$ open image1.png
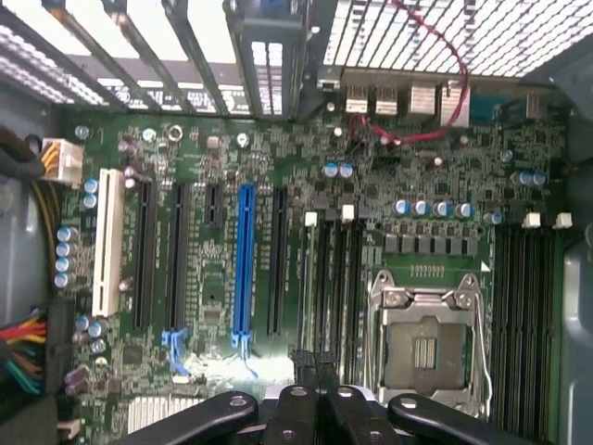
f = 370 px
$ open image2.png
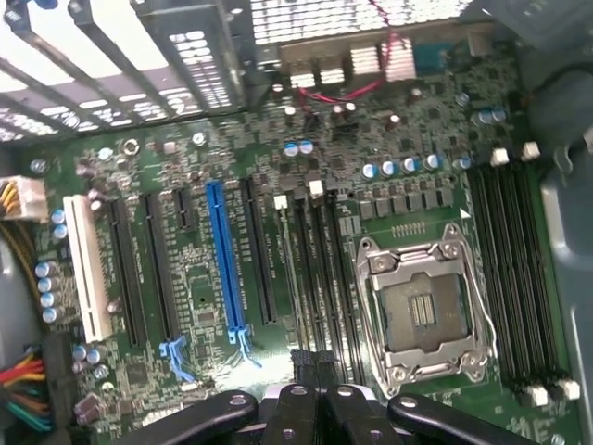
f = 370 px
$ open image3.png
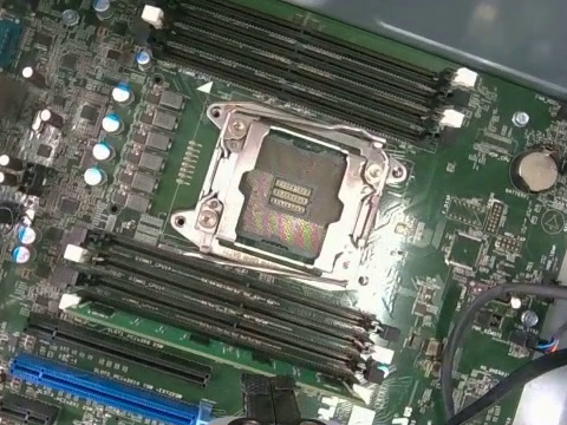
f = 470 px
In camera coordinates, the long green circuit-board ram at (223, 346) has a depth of 21.1 centimeters.
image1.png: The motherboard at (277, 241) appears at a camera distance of 22.1 centimeters.
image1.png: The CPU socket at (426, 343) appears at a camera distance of 22.9 centimeters.
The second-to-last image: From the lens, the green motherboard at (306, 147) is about 22.2 centimeters away.
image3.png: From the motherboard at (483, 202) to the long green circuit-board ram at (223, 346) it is 14.8 centimeters.
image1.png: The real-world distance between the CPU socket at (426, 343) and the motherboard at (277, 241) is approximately 11.4 centimeters.
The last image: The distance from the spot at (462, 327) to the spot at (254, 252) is 10.5 centimeters.
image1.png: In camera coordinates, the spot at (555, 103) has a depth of 23.2 centimeters.
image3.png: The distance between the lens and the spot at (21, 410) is 20.4 centimeters.
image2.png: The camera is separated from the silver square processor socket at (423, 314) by 22.9 centimeters.
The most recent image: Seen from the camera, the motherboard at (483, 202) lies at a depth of 24.2 centimeters.
